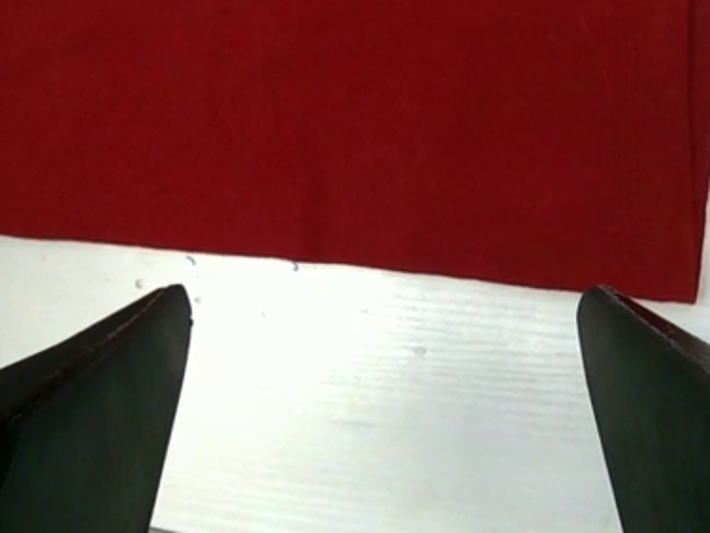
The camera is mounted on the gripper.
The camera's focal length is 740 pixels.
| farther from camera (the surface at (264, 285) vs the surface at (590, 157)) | The surface at (264, 285) |
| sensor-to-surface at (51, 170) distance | 14.0 in |
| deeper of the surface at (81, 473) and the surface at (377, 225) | The surface at (377, 225) |
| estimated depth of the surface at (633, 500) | 4.7 in |
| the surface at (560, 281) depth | 10.6 in |
